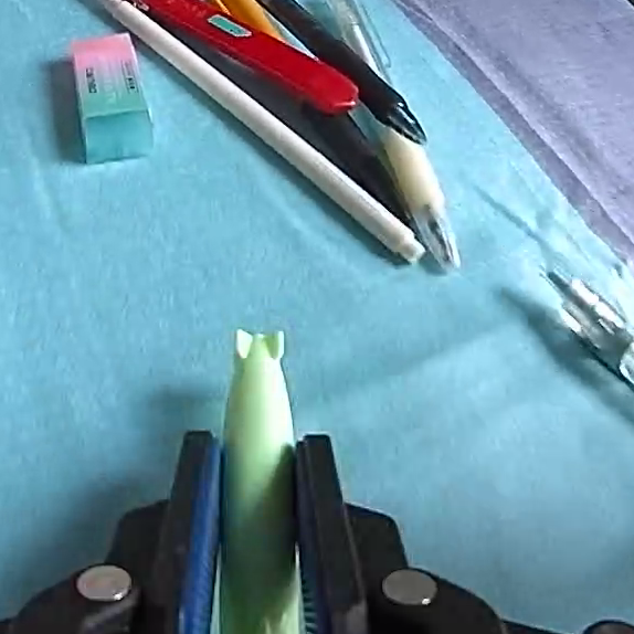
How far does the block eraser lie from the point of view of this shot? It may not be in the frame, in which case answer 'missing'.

The depth is 18.3 centimeters.

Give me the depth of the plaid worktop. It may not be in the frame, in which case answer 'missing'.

missing

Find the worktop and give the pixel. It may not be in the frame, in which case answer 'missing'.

x=65, y=337

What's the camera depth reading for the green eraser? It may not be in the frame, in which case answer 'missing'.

Approximately 11.1 centimeters.

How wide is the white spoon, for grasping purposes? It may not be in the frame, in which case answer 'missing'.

missing

